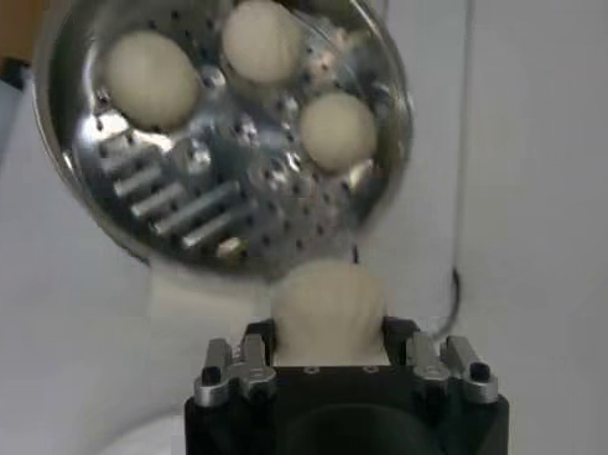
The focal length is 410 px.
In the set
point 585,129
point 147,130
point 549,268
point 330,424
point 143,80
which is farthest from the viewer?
point 585,129

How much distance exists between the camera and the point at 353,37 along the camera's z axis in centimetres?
39.5

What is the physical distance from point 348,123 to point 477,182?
0.336 metres

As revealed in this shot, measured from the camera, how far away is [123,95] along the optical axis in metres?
0.341

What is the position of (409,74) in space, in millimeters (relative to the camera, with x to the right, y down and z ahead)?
(163, -236, 630)

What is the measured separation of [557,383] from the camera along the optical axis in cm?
58.7

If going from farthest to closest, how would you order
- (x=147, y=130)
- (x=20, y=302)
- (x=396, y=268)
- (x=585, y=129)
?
1. (x=585, y=129)
2. (x=396, y=268)
3. (x=20, y=302)
4. (x=147, y=130)

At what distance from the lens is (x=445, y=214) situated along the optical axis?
23.52 inches

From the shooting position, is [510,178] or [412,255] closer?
[412,255]

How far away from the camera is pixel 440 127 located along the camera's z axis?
62.5 cm

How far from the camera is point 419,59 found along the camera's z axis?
0.640m

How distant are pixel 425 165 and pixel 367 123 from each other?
25.9 cm

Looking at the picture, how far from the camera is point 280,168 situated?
393 millimetres

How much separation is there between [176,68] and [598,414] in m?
0.733

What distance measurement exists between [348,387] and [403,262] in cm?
43.4

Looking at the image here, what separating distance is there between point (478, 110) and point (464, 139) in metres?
0.058

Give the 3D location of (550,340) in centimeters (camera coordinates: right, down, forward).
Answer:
(37.1, 17.0, 59.8)

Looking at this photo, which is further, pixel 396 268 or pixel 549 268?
pixel 549 268

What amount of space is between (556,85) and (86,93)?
73.0 cm

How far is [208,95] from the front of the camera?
0.389 meters

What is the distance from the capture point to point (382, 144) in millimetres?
387

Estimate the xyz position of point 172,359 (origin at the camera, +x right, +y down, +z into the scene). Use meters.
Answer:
(-0.153, 0.154, 0.476)

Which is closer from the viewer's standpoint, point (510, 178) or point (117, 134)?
point (117, 134)
